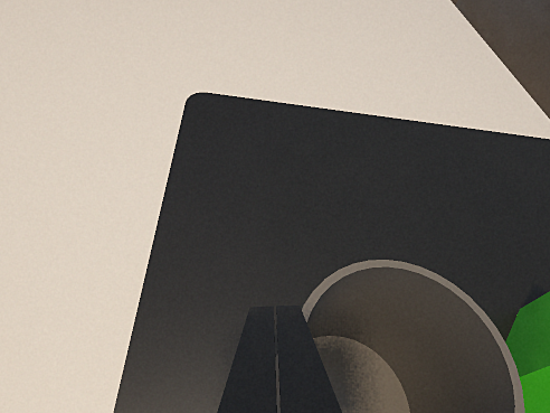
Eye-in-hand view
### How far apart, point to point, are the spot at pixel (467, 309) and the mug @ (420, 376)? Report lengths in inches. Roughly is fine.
Roughly 2 inches

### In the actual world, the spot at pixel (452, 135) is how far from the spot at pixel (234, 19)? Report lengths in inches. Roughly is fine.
Roughly 8 inches

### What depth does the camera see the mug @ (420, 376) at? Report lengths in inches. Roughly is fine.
Roughly 7 inches

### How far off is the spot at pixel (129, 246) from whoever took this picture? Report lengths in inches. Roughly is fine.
Roughly 9 inches

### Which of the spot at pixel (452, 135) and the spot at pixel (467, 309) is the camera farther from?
The spot at pixel (452, 135)

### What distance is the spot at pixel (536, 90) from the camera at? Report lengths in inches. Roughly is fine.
Roughly 61 inches

